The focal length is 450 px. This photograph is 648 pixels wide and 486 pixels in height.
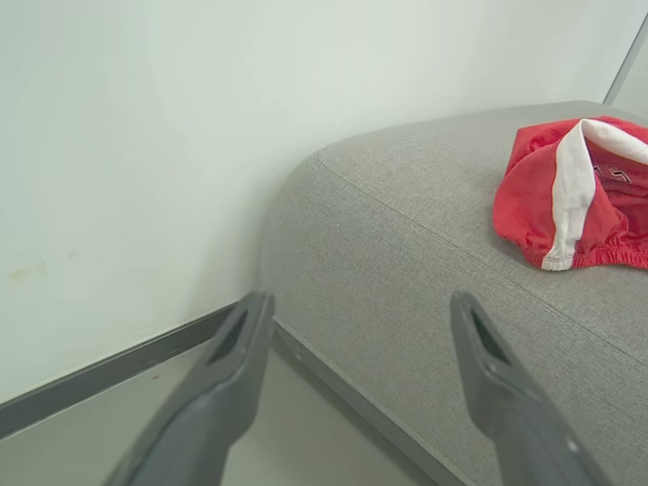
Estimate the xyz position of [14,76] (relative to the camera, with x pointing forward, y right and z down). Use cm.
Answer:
(36.0, -23.5, -12.6)

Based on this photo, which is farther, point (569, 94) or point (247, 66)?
point (569, 94)

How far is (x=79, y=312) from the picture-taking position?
50.0 cm

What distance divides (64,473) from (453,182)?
1.749ft

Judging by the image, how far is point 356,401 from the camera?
0.524 m

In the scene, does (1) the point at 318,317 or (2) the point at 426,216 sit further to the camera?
(1) the point at 318,317

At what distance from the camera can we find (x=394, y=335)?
1.466 ft

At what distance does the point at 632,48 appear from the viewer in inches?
49.09

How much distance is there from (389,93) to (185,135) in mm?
329

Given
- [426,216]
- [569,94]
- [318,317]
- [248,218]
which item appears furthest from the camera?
[569,94]

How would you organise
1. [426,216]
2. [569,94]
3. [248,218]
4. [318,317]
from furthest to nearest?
[569,94]
[248,218]
[318,317]
[426,216]

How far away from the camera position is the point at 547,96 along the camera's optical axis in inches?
43.93

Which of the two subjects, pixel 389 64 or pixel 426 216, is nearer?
pixel 426 216

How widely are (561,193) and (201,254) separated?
424 millimetres

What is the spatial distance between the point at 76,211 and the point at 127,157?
0.233 ft

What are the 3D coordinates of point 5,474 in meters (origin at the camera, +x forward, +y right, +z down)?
(0.465, -0.344, 0.250)

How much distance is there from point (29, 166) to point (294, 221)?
252 millimetres

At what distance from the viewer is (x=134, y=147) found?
1.494 ft

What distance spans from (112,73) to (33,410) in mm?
387

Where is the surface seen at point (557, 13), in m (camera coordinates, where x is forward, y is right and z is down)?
(0.910, 0.477, -0.470)

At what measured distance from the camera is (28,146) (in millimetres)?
389

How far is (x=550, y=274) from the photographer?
381 mm

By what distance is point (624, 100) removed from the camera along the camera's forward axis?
126.5 centimetres
